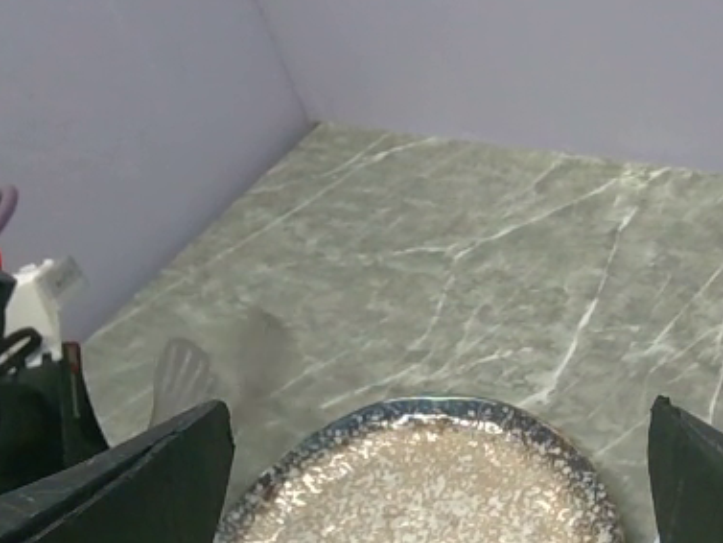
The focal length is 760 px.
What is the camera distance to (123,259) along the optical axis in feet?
2.757

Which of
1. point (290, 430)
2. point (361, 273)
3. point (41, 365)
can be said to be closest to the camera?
point (41, 365)

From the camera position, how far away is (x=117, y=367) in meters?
0.731

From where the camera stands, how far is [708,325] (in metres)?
0.502

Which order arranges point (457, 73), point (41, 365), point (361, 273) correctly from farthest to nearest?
point (457, 73) > point (361, 273) > point (41, 365)

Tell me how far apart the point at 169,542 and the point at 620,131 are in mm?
626

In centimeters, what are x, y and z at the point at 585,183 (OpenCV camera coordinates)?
(20.3, -8.0, 67.0)

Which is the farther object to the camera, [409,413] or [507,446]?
[409,413]

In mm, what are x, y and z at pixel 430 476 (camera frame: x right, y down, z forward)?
(46, 135, 489)

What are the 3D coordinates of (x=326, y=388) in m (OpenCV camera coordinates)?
(-0.026, 0.093, 0.603)

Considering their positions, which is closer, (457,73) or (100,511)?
(100,511)

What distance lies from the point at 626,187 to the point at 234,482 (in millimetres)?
406

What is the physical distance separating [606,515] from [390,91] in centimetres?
55.6

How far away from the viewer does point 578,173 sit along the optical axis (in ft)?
2.242

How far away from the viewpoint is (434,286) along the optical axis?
2.109 ft

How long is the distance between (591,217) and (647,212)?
0.154 feet

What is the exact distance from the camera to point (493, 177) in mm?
728

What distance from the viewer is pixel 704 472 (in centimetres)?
10.5

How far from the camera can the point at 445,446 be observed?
1.651 ft

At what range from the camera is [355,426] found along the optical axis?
537mm

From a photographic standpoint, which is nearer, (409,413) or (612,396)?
(612,396)

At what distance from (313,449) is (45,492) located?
17.53 inches

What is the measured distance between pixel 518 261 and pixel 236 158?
1.372 feet
